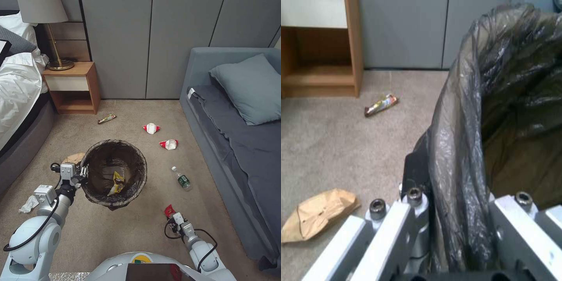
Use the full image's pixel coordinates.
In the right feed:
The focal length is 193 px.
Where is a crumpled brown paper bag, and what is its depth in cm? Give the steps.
Position in the image: (314, 215)
Endpoints: (304, 200), (323, 229)
Apparent size = sqrt((323 - 304)^2 + (229 - 200)^2) = 35 px
Actual size ≈ 9.0 cm
Depth = focal length * actual size / apparent size = 193 * 9.0 / 35 = 49.6 cm
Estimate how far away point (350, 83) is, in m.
1.00
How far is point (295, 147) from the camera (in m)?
0.73
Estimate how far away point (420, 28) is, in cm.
117.4
